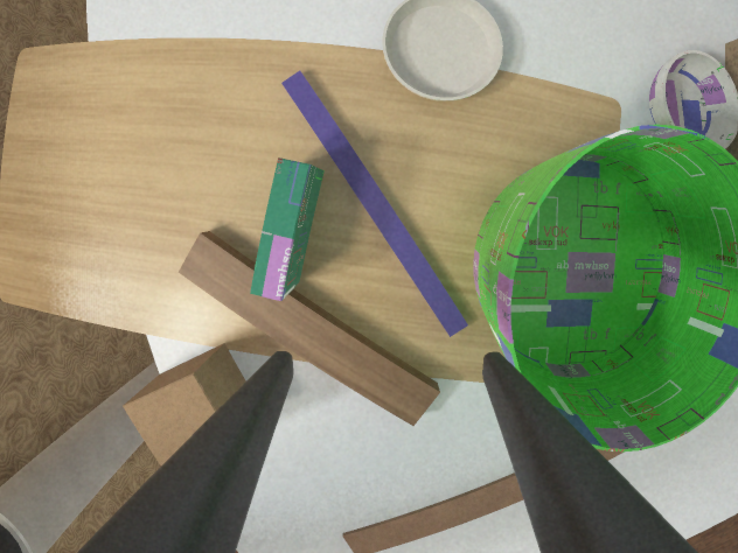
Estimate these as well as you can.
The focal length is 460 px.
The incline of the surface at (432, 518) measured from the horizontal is 0 degrees.
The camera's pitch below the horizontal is 80 degrees.
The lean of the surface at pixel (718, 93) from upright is 16 degrees.
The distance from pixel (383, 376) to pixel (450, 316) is 5.7 cm.
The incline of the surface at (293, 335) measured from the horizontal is 0 degrees.
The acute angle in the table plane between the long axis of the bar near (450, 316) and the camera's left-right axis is 56 degrees.
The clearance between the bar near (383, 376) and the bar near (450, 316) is 3.2 cm.
